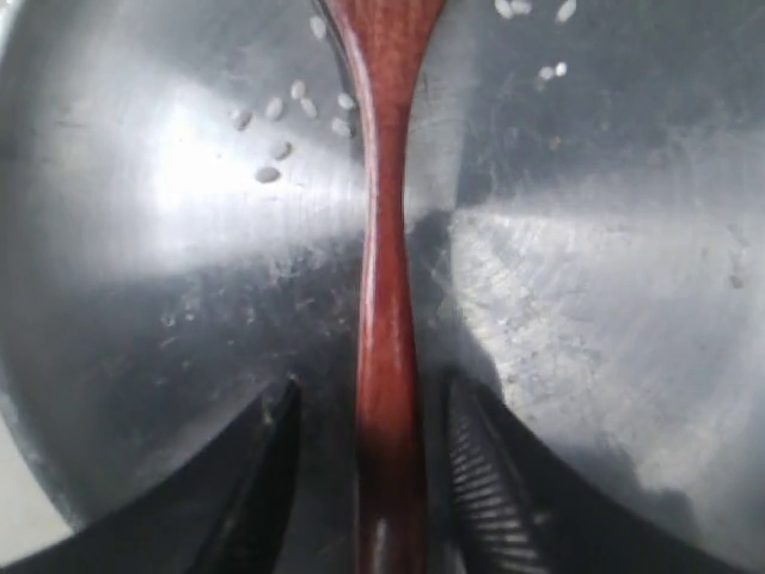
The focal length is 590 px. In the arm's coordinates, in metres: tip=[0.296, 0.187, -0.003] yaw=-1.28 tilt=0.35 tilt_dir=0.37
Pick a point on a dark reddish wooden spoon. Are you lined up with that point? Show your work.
Dark reddish wooden spoon: pixel (384, 32)
Where the gripper would land: (378, 419)
Offset right in the image ≈ 0.000 m
Offset up in the image ≈ 0.078 m
Image right, in the arm's axes = (cos(yaw), sin(yaw)) = (cos(-1.28), sin(-1.28)) = (0.287, -0.958)
Image up, in the arm's axes = (-sin(yaw), cos(yaw)) = (0.958, 0.287)
Move = offset right × image right + offset up × image up = 0.000 × (0.287, -0.958) + 0.078 × (0.958, 0.287) = (0.075, 0.022) m
New position = tip + move = (0.296, 0.187) + (0.075, 0.022) = (0.371, 0.209) m
Length of the move = √(0.075² + 0.022²) = 0.078 m
Lined up (within 0.02 m)? 0.078 ≥ 0.02, so no
